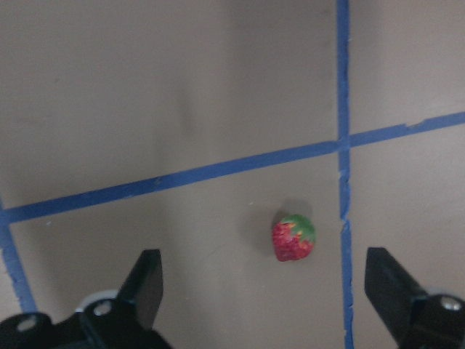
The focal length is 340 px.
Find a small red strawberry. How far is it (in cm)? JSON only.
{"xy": [294, 236], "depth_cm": 23.8}
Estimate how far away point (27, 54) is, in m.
0.19
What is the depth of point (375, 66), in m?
0.25
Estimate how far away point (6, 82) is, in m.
0.19
